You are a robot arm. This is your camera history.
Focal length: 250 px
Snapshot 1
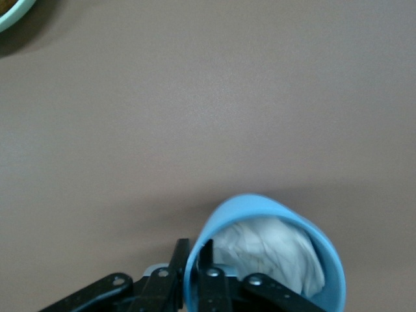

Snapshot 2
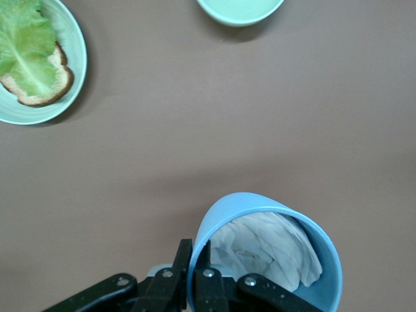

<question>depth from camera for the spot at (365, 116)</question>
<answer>Approximately 393 millimeters</answer>
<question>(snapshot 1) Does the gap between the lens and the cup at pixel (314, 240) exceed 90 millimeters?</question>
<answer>Yes</answer>
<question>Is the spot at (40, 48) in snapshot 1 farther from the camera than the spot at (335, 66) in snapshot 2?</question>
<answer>No</answer>
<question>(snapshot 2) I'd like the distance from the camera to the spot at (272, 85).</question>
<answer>Approximately 387 millimeters</answer>
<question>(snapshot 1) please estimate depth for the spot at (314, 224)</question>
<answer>Approximately 222 millimeters</answer>
